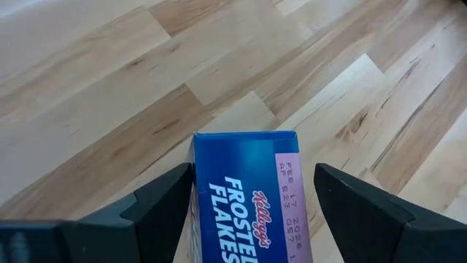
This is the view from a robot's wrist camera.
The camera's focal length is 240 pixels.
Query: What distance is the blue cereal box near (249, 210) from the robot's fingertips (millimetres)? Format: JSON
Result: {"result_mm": 26}
